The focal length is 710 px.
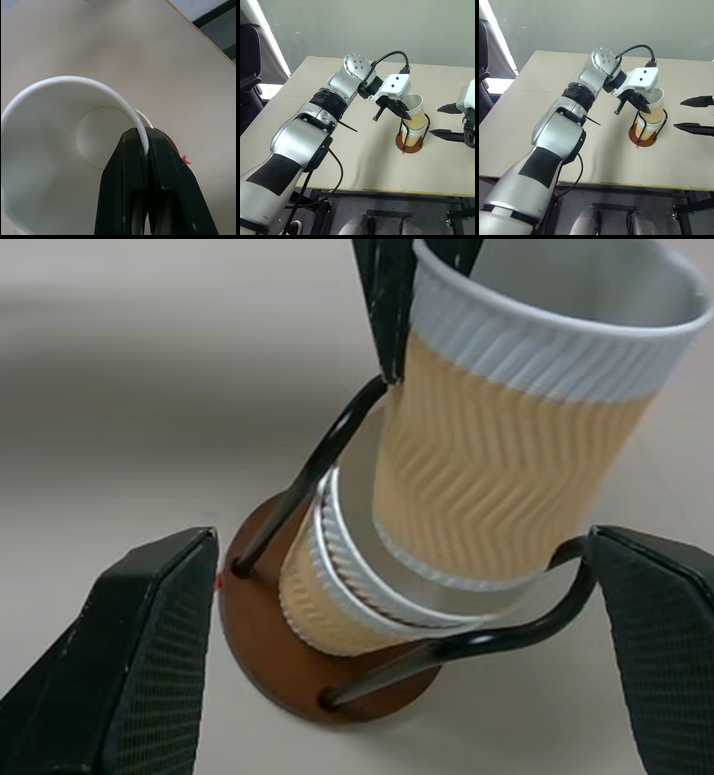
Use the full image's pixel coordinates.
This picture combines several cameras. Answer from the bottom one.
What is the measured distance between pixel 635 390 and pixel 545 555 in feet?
0.186

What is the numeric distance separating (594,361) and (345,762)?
8.48 inches

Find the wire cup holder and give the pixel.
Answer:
[307, 650]

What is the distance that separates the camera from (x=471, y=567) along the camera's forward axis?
192 mm

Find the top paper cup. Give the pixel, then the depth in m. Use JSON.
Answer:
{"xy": [528, 409], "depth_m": 0.153}

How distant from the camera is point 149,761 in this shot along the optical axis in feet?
0.234

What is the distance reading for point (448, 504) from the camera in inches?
7.10

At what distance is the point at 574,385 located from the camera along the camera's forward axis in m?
0.147

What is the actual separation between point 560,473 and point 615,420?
0.018 metres

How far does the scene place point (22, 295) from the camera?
1.070 feet

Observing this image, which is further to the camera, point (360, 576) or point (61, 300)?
point (61, 300)

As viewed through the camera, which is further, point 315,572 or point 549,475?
point 315,572

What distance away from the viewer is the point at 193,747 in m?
0.088

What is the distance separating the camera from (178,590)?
83 millimetres

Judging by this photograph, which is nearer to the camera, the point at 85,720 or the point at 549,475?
the point at 85,720

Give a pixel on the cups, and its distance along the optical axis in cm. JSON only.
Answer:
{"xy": [351, 590], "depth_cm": 22.1}

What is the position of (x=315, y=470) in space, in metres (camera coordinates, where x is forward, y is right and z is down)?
(0.213, -0.012, -0.011)

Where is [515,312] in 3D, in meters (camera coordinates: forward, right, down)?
(0.138, 0.031, -0.038)

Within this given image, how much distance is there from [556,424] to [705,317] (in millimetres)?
38

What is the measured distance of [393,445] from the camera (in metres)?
0.186
